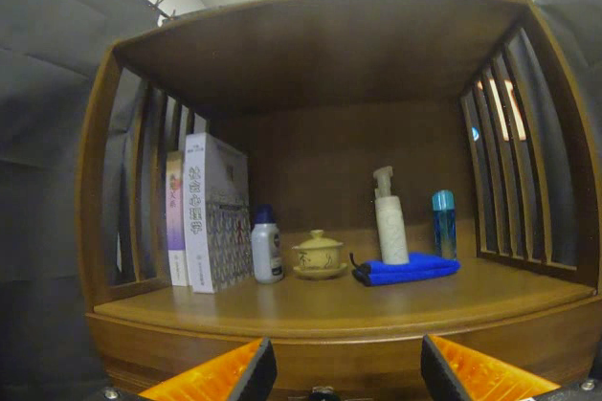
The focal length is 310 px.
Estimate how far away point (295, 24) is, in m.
0.332
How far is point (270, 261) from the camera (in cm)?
46.8
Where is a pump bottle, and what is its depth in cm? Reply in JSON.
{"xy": [390, 220], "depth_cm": 52.1}
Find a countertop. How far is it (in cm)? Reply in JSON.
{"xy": [344, 301], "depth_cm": 34.2}
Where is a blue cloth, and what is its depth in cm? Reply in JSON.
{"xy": [406, 269], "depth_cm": 42.7}
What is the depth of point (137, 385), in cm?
24.3
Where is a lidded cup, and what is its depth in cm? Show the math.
Position in the image: (319, 254)
Edge pixels: (293, 256), (345, 253)
Size in the image = √((345 - 293)² + (256 - 253)²) = 52 px
Real size ≈ 8.2 cm
Depth = focal length · real size / size in the image = 310 · 8.2 / 52 = 48.9 cm
